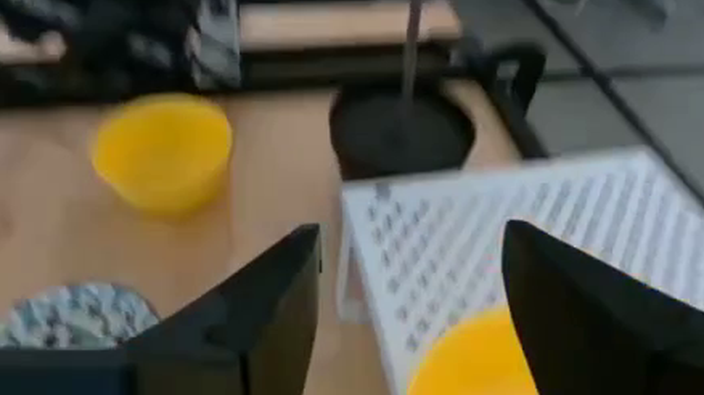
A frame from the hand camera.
If this photo were cut into a left photo and a right photo, which one, left or right, would the yellow bowl at pixel (164, 140) mostly fit into? left
Suppose another picture is butted against this photo's left edge. Is the yellow bowl at pixel (164, 140) nearer that shared border than the opposite edge? yes
Suppose you stand behind the camera facing the same way. Which shoulder, right or left, is the white perforated rack at pixel (606, 199) farther from? left
